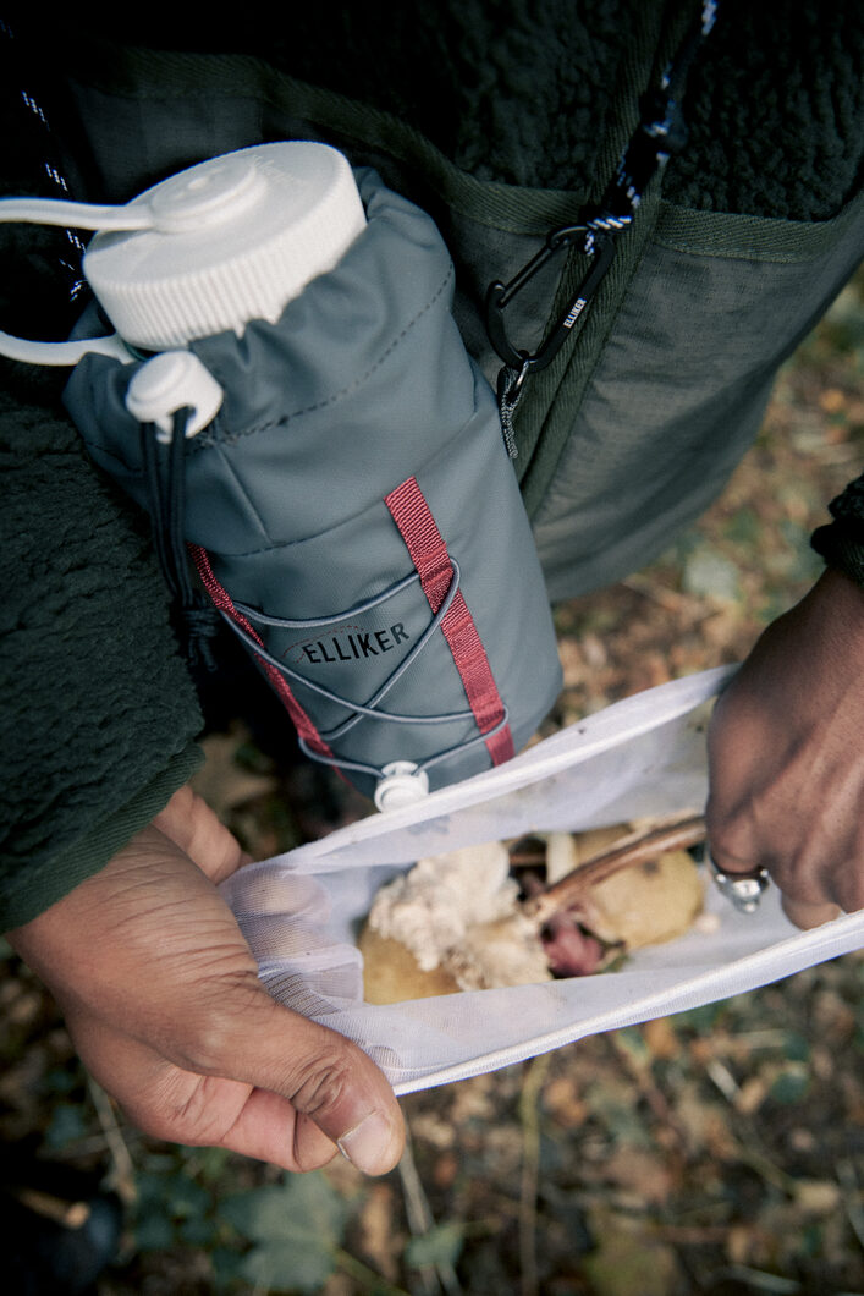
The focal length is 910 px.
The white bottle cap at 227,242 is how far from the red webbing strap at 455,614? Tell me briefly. The distance is about 5.1 in.
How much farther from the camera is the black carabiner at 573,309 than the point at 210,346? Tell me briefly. About 2.1 in.
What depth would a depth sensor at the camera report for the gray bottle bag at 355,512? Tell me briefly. Roughly 9.9 in.
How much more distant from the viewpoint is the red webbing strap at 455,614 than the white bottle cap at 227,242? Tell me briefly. About 2.9 in further away.
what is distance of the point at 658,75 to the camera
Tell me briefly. About 9.2 in from the camera.
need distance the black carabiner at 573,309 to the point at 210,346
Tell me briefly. Roughly 4.5 in in a straight line.
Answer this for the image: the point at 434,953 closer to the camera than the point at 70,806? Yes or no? no
